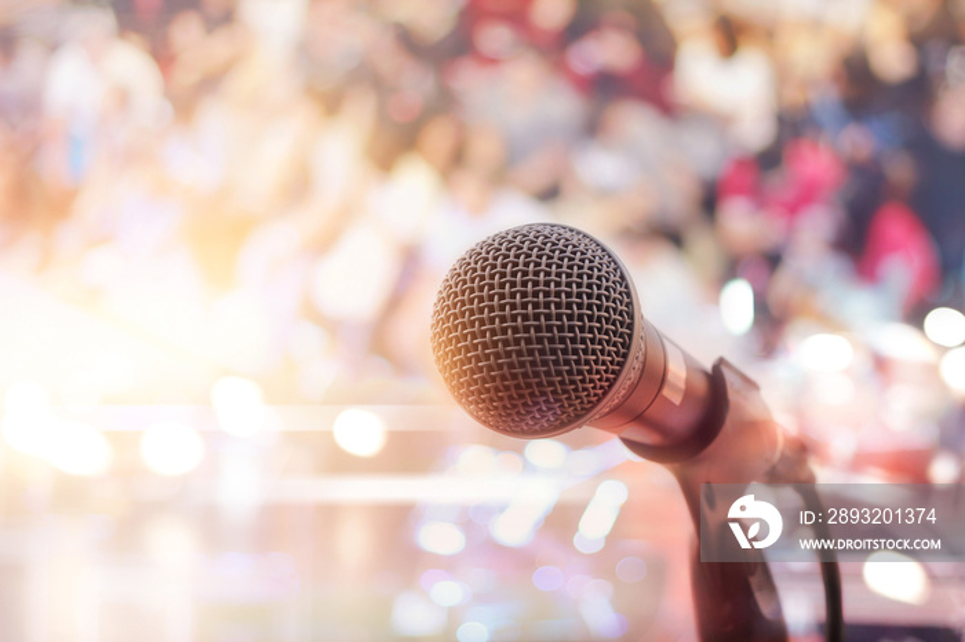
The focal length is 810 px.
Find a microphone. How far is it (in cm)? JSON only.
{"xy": [567, 347], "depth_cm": 18.5}
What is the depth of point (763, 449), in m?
0.21
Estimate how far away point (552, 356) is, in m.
0.18
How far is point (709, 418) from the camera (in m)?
0.20
